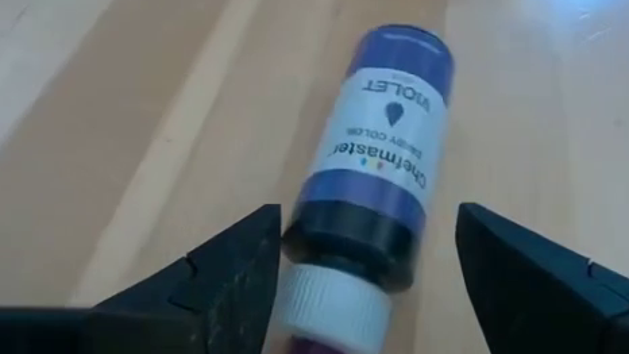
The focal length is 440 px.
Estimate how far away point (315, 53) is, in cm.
17.9
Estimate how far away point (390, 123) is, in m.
0.120
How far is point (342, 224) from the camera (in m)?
0.104
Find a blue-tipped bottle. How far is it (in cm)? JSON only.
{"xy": [357, 226], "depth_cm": 10.3}
